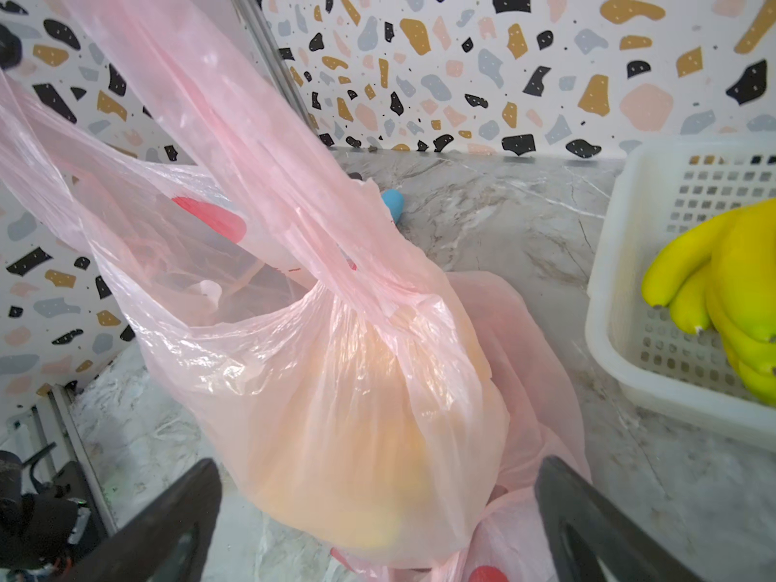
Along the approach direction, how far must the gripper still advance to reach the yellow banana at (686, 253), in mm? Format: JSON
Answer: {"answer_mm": 225}
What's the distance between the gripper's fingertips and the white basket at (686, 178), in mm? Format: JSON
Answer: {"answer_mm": 412}
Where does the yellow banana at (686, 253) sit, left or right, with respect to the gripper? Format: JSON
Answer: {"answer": "right"}
